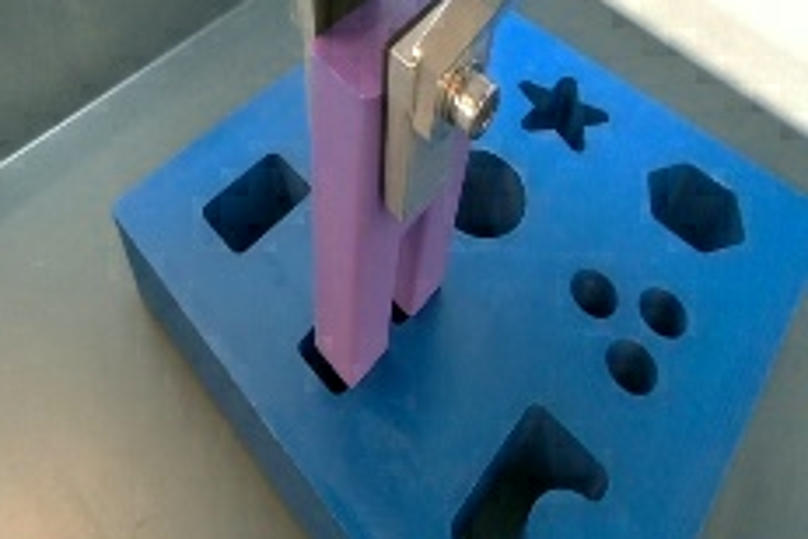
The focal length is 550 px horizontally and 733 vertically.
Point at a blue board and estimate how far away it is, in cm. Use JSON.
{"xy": [519, 491], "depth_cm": 22.3}
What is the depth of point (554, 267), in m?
0.22
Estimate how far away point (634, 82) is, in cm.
36.9
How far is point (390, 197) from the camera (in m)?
0.15
